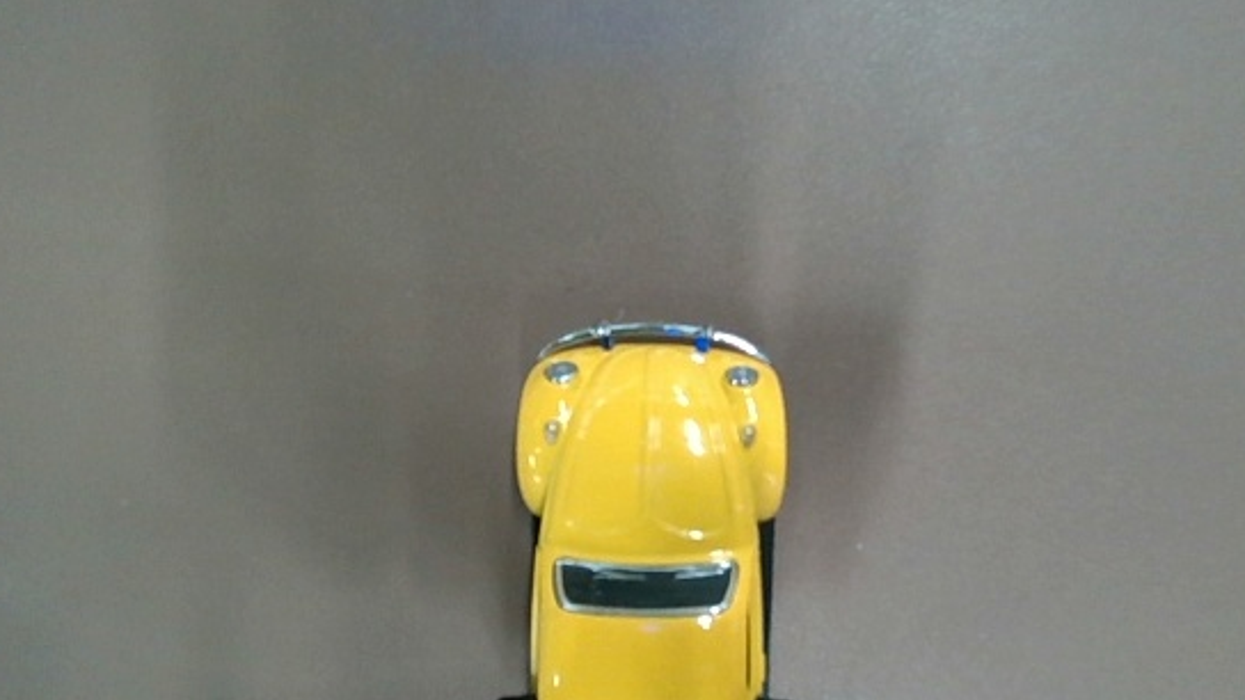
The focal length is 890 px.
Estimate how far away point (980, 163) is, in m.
0.160
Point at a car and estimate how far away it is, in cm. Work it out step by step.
Pixel: (648, 435)
Edge pixels: (532, 614), (767, 614)
Size in the image = 767 - 532 = 235 px
Real size ~ 3.9 cm
Depth = focal length * real size / size in the image = 890 * 3.9 / 235 = 14.8 cm
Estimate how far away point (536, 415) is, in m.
0.151
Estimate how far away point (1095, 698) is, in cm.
17.6
